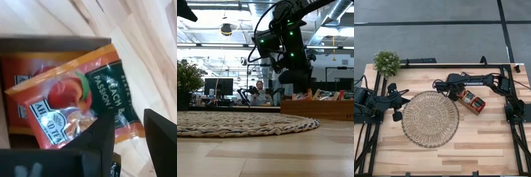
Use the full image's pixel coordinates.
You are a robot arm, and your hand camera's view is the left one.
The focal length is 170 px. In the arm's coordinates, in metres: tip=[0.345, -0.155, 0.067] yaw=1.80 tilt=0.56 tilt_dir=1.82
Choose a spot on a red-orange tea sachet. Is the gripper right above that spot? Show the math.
Red-orange tea sachet: at (69, 105)
Going straight down, the gripper lands at: (126, 111)
Gap right in the picture ≈ -0.033 m
Gap up in the picture ≈ 0.007 m
Picture right, in the arm's axes = (cos(yaw), sin(yaw)) = (cos(1.80), sin(1.80)) = (-0.227, 0.974)
Picture up, in the arm's axes = (-sin(yaw), cos(yaw)) = (-0.974, -0.227)
Move = gap right × picture right + gap up × picture up = -0.033 × (-0.227, 0.974) + 0.007 × (-0.974, -0.227) = (0.001, -0.034) m
New position = tip + move = (0.345, -0.155) + (0.001, -0.034) = (0.346, -0.189) m
Distance to move = √(0.001² + (-0.034)²) = 0.034 m
Lined up (within 0.02 m)? 0.034 ≥ 0.02, so no
